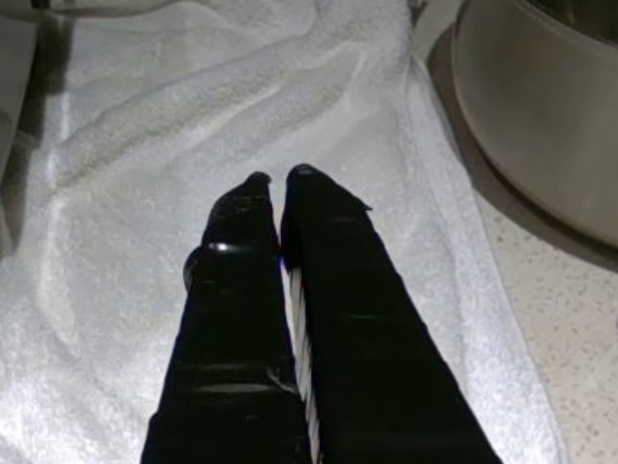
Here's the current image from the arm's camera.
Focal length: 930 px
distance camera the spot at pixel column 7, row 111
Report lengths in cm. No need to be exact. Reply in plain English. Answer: The z-distance from the camera to the spot at pixel column 7, row 111 is 38 cm.
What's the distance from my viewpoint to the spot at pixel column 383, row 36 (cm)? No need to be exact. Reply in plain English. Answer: The spot at pixel column 383, row 36 appears at a camera distance of 53 cm.
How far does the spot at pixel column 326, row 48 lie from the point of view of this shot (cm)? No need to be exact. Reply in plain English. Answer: The estimated depth of the spot at pixel column 326, row 48 from the camera is 52 cm.
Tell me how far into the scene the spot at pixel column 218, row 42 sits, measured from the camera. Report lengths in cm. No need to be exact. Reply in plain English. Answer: The image puts the spot at pixel column 218, row 42 at a depth of 52 cm.
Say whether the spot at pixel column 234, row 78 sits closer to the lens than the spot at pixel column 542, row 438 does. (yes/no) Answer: no
